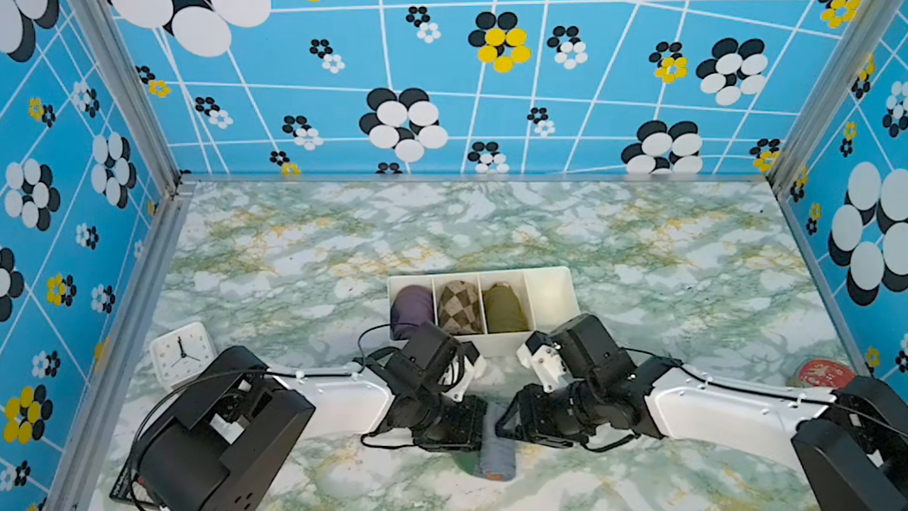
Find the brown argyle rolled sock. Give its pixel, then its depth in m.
(459, 301), 0.982 m
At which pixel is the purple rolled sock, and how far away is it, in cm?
(414, 307), 98.2 cm
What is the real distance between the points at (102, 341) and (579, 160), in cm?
90.4
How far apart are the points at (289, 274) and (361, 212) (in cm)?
17.7
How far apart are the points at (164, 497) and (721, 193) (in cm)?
106.7
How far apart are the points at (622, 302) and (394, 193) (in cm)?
46.1
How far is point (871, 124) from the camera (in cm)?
101.9
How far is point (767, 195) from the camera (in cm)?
119.7
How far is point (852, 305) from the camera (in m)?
1.061
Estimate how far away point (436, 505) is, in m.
0.849
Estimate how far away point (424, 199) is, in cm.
119.6
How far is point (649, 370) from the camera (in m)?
0.687
